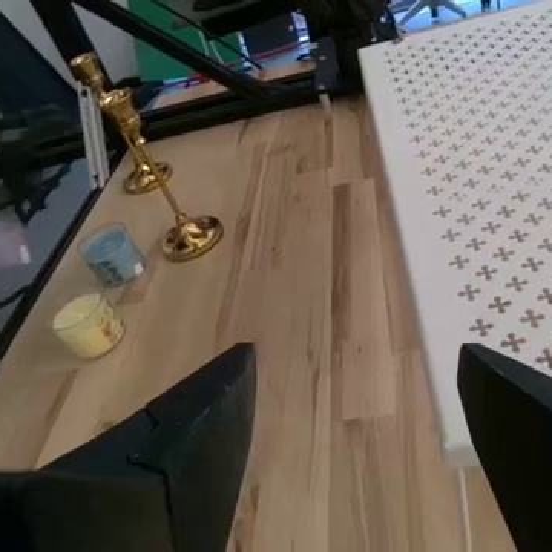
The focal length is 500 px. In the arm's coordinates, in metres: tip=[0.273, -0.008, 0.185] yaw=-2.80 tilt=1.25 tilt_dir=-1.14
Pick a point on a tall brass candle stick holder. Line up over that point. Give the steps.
Tall brass candle stick holder: at (195, 235)
Spot straight below the gripper: (397, 459)
Error right in the image ≈ -0.185 m
Error up in the image ≈ 0.344 m
Image right, in the arm's axes = (cos(yaw), sin(yaw)) = (cos(-2.80), sin(-2.80)) = (-0.942, -0.335)
Image up, in the arm's axes = (-sin(yaw), cos(yaw)) = (0.335, -0.942)
Move = error right · image right + error up · image up = -0.185 · (-0.942, -0.335) + 0.344 · (0.335, -0.942) = (0.290, -0.262) m
New position = tip + move = (0.273, -0.008) + (0.290, -0.262) = (0.563, -0.270) m
Length of the move = √(0.290² + (-0.262)²) = 0.391 m
Lined up before the move (within 0.02 m)? 0.391 ≥ 0.02, so no
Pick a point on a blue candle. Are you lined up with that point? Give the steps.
Blue candle: at (111, 252)
Spot straight below the gripper: (397, 459)
Error right in the image ≈ -0.258 m
Error up in the image ≈ 0.313 m
Image right, in the arm's axes = (cos(yaw), sin(yaw)) = (cos(-2.80), sin(-2.80)) = (-0.942, -0.335)
Image up, in the arm's axes = (-sin(yaw), cos(yaw)) = (0.335, -0.942)
Move = error right · image right + error up · image up = -0.258 · (-0.942, -0.335) + 0.313 · (0.335, -0.942) = (0.348, -0.208) m
New position = tip + move = (0.273, -0.008) + (0.348, -0.208) = (0.621, -0.216) m
Length of the move = √(0.348² + (-0.208)²) = 0.405 m
Lined up (within 0.02 m)? 0.405 ≥ 0.02, so no
